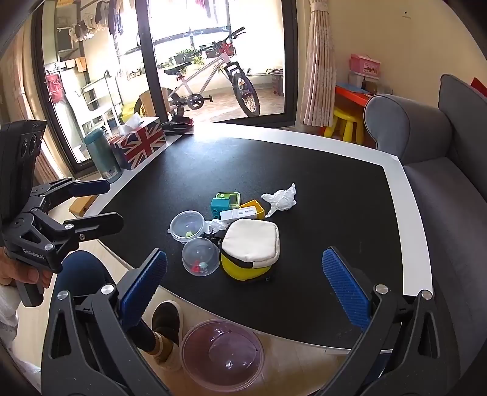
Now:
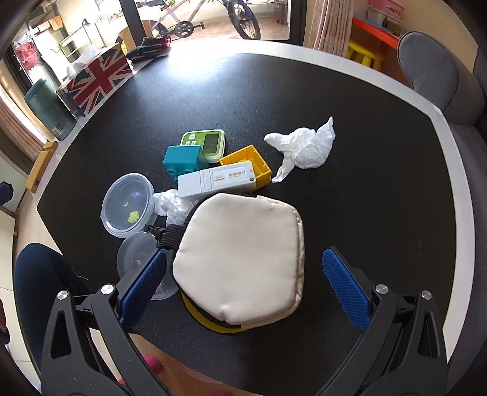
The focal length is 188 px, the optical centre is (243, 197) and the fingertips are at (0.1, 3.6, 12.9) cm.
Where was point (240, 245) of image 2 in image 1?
[251, 236]
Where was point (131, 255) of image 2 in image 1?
[192, 248]
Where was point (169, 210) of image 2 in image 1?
[215, 227]
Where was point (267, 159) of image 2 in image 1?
[262, 206]
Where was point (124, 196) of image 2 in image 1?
[185, 222]
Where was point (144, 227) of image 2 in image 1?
[199, 236]
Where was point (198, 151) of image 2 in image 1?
[229, 201]
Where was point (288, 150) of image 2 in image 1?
[273, 202]
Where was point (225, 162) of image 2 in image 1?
[242, 207]
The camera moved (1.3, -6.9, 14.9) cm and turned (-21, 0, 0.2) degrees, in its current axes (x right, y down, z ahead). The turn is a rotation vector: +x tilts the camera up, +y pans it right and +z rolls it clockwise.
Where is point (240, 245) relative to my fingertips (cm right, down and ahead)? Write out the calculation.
Same point in image 1: (251, 236)
Lens distortion: small
Corrected for the turn = (251, 236) rotated by (21, 0, -0.2) degrees = (251, 166)
Parallax in y = 166 - 245 = -79 px
Pixels from centre = 166 - 197 = -31 px
Depth = (focal length · move down - pixels from centre · move ahead) / parallax = (188 · (-6.9) - (-31) · 14.9) / (-79) = (-1297.2 - (-461.9)) / (-79) = -835.3 / (-79) = 10.6 cm
Right of the camera = (x - centre x) · depth / focal length = (240 - 243) · 10.6 / 188 = -0.2 cm
Down from the camera = (y - centre y) · depth / focal length = (245 - 197) · 10.6 / 188 = 2.7 cm
From the fingertips = (right, down, depth) - fingertips = (-0.2, 2.7, 10.6) - (0.1, 3.6, 12.9) = (-0.3, -0.9, -2.3) cm
Would closing now pinch that exact spot? maybe
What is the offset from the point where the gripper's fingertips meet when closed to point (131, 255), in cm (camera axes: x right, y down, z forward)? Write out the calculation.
Same point in image 1: (192, 248)
Lens distortion: noticeable, but triangulation still works here
Corrected for the turn = (192, 248) rotated by (21, 0, -0.2) degrees = (194, 178)
Parallax in y = 178 - 255 = -77 px
Pixels from centre = 178 - 197 = -19 px
Depth = (focal length · move down - pixels from centre · move ahead) / parallax = (188 · (-6.9) - (-19) · 14.9) / (-77) = (-1297.2 - (-283.1)) / (-77) = -1014.1 / (-77) = 13.2 cm
Right of the camera ≈ -9.4 cm
Down from the camera ≈ 4.8 cm
From the fingertips = (right, down, depth) - fingertips = (-9.4, 4.8, 13.2) - (0.1, 3.6, 12.9) = (-9.5, 1.2, 0.3) cm
Would closing now pinch that exact spot? no
